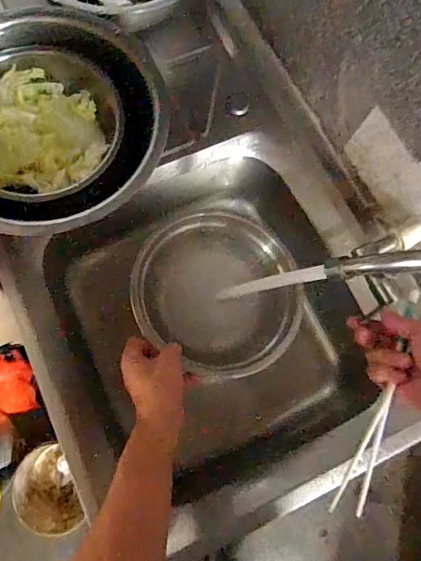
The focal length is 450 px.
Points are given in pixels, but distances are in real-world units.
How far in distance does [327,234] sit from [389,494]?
1.00 metres

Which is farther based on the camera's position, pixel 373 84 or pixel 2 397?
pixel 2 397

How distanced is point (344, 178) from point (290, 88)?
178mm

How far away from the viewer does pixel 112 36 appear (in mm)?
606

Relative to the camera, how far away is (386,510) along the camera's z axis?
1376 millimetres

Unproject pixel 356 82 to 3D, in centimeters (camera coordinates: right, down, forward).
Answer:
(19.2, -26.7, 61.2)

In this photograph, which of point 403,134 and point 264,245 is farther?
point 264,245

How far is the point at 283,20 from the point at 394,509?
4.239 ft

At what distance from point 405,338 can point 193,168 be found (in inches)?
15.46

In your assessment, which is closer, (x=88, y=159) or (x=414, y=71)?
(x=414, y=71)

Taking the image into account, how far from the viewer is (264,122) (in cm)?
73.2

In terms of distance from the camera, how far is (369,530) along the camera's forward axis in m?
1.37

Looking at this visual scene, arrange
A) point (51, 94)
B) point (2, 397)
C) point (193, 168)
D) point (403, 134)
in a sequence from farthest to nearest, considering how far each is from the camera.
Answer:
point (2, 397) → point (193, 168) → point (51, 94) → point (403, 134)

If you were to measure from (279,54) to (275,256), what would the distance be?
13.90 inches

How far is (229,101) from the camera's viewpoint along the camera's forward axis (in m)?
0.73

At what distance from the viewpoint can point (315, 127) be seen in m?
0.73

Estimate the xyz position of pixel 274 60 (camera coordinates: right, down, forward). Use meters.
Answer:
(0.107, -0.376, 0.759)

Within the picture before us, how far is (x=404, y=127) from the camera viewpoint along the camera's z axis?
57.0 cm

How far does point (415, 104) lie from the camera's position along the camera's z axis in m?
0.54

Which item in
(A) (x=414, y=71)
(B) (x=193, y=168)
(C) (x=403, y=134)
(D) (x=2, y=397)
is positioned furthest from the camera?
(D) (x=2, y=397)

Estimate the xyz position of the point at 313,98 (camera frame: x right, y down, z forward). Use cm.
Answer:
(16.0, -28.7, 71.2)

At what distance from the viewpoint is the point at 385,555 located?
4.377 ft

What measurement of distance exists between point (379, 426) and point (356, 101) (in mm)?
414
